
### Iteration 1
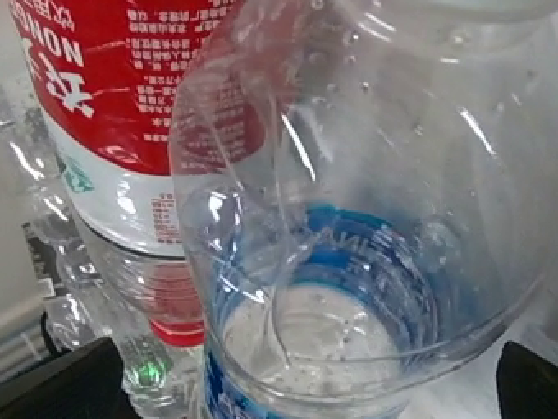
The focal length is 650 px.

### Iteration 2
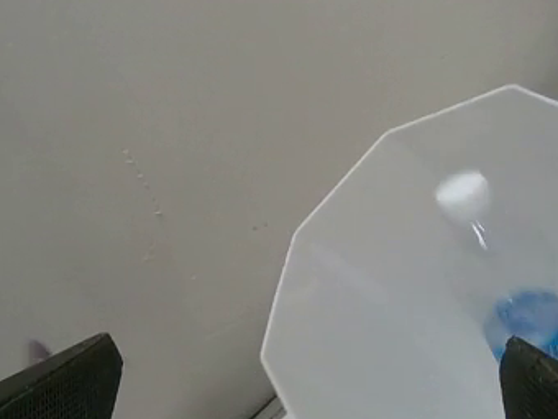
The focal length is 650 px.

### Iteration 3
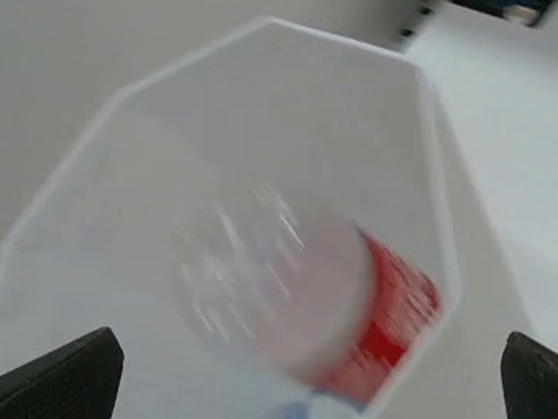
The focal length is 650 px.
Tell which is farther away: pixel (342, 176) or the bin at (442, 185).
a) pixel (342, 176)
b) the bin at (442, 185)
a) pixel (342, 176)
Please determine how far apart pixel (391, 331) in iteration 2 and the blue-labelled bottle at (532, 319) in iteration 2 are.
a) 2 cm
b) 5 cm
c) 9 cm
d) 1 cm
c) 9 cm
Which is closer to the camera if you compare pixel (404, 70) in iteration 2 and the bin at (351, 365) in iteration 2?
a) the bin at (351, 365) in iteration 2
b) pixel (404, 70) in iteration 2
a) the bin at (351, 365) in iteration 2
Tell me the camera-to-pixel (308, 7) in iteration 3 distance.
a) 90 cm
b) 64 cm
b) 64 cm
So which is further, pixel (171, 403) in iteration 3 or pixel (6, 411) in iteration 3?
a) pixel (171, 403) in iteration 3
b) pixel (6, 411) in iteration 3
a) pixel (171, 403) in iteration 3
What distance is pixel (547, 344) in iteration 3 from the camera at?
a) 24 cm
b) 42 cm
b) 42 cm
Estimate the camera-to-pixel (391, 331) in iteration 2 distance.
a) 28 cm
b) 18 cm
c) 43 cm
c) 43 cm
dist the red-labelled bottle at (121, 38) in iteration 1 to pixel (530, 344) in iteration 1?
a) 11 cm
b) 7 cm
a) 11 cm
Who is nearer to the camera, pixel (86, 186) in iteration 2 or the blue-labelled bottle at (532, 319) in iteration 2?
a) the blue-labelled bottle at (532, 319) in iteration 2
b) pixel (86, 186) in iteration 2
a) the blue-labelled bottle at (532, 319) in iteration 2
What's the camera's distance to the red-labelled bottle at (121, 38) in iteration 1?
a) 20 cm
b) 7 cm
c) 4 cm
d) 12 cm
d) 12 cm
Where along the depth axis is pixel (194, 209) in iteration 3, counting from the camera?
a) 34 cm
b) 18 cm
a) 34 cm
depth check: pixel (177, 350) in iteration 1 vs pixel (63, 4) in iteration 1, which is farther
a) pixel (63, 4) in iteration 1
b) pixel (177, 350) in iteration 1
b) pixel (177, 350) in iteration 1
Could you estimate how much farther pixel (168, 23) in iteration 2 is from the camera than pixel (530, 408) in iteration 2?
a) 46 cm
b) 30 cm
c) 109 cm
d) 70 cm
a) 46 cm
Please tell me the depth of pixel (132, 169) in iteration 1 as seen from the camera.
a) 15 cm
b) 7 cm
a) 15 cm
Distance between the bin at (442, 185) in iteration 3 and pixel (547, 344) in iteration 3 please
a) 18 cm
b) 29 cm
b) 29 cm
